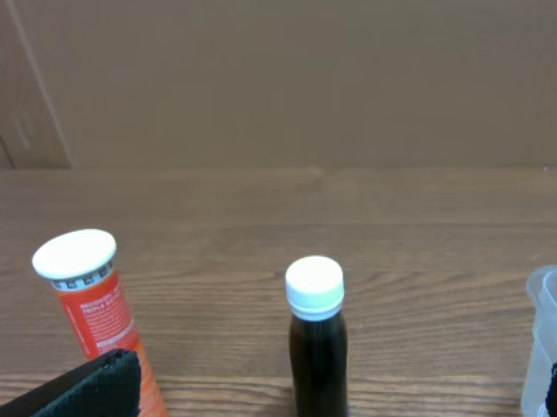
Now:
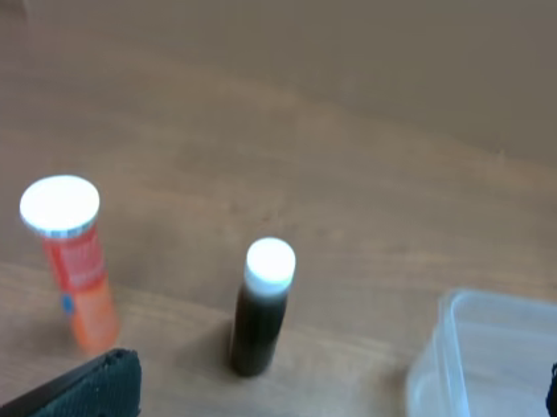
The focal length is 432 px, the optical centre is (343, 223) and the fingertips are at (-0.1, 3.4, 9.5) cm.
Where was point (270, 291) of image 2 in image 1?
[321, 312]
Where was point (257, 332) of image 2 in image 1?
[317, 366]
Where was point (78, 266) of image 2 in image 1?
[104, 328]
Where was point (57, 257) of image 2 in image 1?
[78, 316]
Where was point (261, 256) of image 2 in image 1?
[301, 272]
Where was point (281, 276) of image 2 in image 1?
[328, 289]
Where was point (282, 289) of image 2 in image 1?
[334, 307]
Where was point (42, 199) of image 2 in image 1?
[56, 251]
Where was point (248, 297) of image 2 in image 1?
[297, 325]
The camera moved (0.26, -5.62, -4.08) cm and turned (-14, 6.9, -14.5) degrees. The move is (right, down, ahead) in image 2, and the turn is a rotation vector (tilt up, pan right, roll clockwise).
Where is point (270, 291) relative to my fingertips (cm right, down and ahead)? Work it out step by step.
In image 1: (321, 312)
Lens distortion: small
Without the rotation = (321, 312) rotated by (14, -6.9, 14.5) degrees = (261, 192)
Shift in y = 192 - 291 = -99 px
Pixels from centre = 192 - 223 = -31 px
Depth = (focal length * move down - pixels from centre * move ahead) / shift = (432 * (-5.62) - (-31) * (-4.08)) / (-99) = (-2427.84 - 126.48) / (-99) = -2554.32 / (-99) = 25.8 cm
Right of the camera = (x - centre x) * depth / focal length = (270 - 343) * 25.8 / 432 = -4.4 cm
Down from the camera = (y - centre y) * depth / focal length = (291 - 223) * 25.8 / 432 = 4.1 cm
From the fingertips = (right, down, depth) - fingertips = (-4.4, 4.1, 25.8) - (-0.1, 3.4, 9.5) = (-4.3, 0.7, 16.3) cm
Between the fingers? no
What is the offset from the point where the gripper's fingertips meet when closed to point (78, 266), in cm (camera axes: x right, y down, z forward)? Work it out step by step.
In image 1: (104, 328)
Lens distortion: small
Without the rotation = (104, 328) rotated by (14, -6.9, 14.5) degrees = (28, 152)
Shift in y = 152 - 266 = -114 px
Pixels from centre = 152 - 223 = -71 px
Depth = (focal length * move down - pixels from centre * move ahead) / shift = (432 * (-5.62) - (-71) * (-4.08)) / (-114) = (-2427.84 - 289.68) / (-114) = -2717.52 / (-114) = 23.8 cm
Right of the camera = (x - centre x) * depth / focal length = (78 - 343) * 23.8 / 432 = -14.6 cm
Down from the camera = (y - centre y) * depth / focal length = (266 - 223) * 23.8 / 432 = 2.4 cm
From the fingertips = (right, down, depth) - fingertips = (-14.6, 2.4, 23.8) - (-0.1, 3.4, 9.5) = (-14.5, -1.0, 14.3) cm
Between the fingers? no
